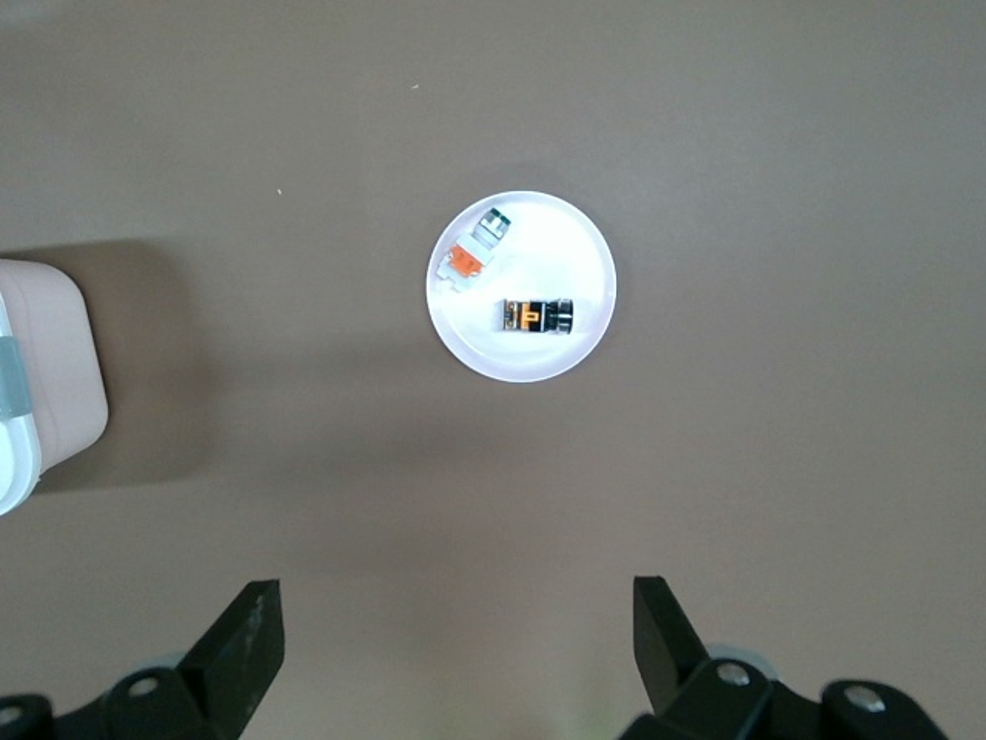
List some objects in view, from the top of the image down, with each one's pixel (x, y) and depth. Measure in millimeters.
1. white round plate: [550, 248]; 584 mm
2. white plastic container: [53, 400]; 532 mm

